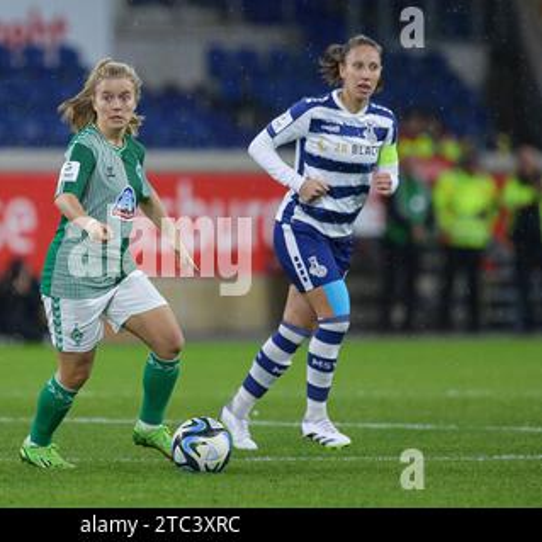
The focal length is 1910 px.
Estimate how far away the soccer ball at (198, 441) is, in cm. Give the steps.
Endpoints: (171, 445), (232, 445)
True size ~ 29.5 cm
Apparent size = 232 - 171 = 61 px
Distance = focal length * true size / apparent size = 1910 * 29.5 / 61 = 923.7 cm
